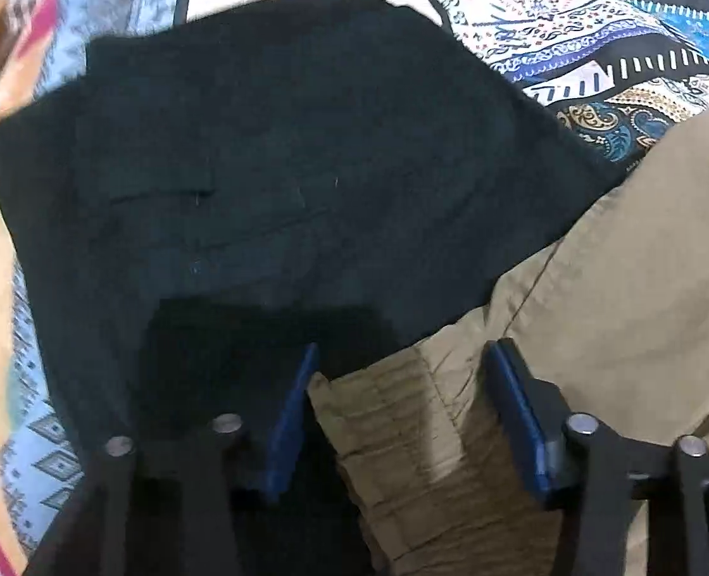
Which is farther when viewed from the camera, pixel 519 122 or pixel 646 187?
pixel 519 122

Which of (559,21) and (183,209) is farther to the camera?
(559,21)

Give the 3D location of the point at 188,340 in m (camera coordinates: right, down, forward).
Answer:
(-0.057, 0.019, 0.124)

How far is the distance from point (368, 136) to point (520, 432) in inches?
4.97

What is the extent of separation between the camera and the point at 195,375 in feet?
0.40

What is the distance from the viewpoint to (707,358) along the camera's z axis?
70 mm

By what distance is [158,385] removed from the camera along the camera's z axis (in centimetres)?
11.8

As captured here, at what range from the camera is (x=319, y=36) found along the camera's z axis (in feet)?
0.54

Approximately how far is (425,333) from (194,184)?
10.3 centimetres

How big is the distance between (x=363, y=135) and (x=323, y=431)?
0.11 metres

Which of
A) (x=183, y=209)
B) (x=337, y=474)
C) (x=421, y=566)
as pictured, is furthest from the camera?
(x=183, y=209)

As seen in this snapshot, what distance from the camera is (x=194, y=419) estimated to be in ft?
0.38

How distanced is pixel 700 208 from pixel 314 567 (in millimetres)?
178

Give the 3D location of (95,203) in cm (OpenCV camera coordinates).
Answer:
(-10.5, -3.0, 12.8)

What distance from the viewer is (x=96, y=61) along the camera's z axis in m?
0.13

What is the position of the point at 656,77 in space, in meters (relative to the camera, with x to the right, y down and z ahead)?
(0.164, -0.114, 0.142)

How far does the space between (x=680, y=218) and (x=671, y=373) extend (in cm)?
5.4

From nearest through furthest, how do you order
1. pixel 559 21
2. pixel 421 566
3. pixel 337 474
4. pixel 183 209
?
pixel 421 566 → pixel 337 474 → pixel 183 209 → pixel 559 21

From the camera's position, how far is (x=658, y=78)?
142 mm

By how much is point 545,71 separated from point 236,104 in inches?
6.84

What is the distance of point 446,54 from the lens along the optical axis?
0.548 feet

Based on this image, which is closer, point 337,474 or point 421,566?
point 421,566

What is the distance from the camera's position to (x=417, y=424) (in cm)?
10.3
